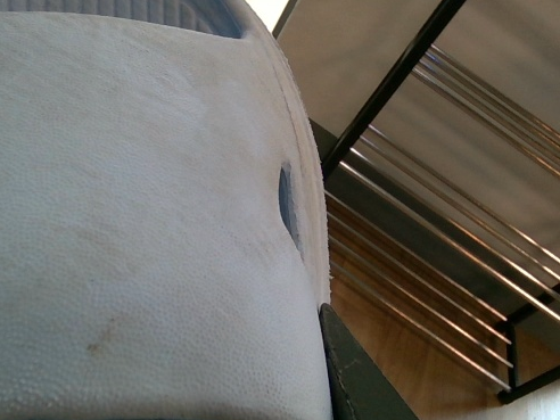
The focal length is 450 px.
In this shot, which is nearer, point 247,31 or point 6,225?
point 6,225

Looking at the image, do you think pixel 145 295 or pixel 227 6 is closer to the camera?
pixel 145 295

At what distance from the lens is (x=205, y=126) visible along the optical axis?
0.073 meters

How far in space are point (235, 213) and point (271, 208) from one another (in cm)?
1.0

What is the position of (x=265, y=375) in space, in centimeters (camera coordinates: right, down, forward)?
(-0.2, 2.2, 6.1)

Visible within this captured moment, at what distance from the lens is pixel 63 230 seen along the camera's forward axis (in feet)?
0.184

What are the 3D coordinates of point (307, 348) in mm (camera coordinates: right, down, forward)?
(4, 22, 71)

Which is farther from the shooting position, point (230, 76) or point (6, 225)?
point (230, 76)

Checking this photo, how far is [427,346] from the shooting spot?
83.6cm

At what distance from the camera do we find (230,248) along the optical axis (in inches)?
2.56

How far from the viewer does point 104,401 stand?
0.052m

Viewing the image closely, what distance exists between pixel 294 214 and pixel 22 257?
0.048m

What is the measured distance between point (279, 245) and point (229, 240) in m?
0.012

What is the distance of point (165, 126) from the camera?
2.70 inches

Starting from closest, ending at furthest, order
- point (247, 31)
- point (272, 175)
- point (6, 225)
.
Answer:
point (6, 225), point (272, 175), point (247, 31)

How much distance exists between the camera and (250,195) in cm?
7.3

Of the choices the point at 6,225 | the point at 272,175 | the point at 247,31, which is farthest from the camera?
the point at 247,31

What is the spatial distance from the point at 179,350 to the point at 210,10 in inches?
3.56

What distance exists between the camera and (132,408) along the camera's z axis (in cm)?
5.2

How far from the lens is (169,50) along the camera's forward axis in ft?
0.256

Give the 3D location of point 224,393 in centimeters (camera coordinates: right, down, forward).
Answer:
(-0.7, 2.3, 5.7)
